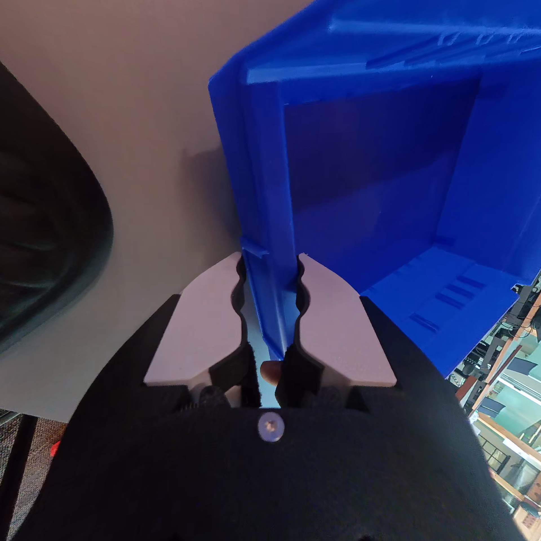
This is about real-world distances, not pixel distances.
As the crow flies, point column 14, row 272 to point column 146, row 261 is 1.9 in.
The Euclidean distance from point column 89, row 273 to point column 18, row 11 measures 3.4 in.
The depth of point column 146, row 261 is 4.7 in.
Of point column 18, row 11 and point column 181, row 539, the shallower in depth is point column 181, row 539.
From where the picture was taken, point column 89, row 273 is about 3.9 in away.
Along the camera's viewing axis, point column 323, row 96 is 5.1 in out.
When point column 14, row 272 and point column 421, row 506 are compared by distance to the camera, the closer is point column 421, row 506.
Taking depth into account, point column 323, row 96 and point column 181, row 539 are 6.9 in apart.
